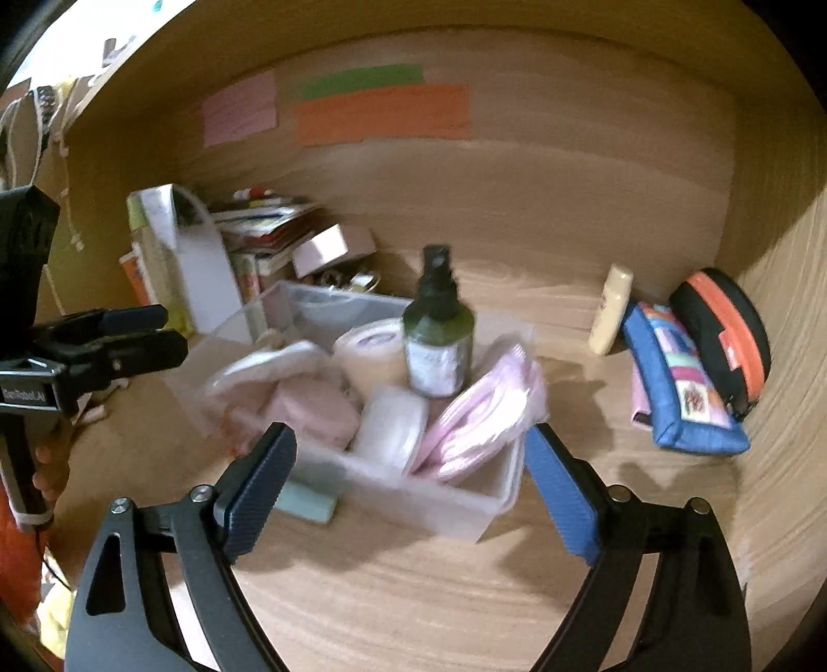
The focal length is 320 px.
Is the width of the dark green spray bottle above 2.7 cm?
Yes
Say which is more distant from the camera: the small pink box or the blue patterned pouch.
small pink box
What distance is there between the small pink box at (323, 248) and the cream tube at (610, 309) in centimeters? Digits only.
30.9
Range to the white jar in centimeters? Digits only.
17.4
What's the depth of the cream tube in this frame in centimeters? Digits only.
28.4
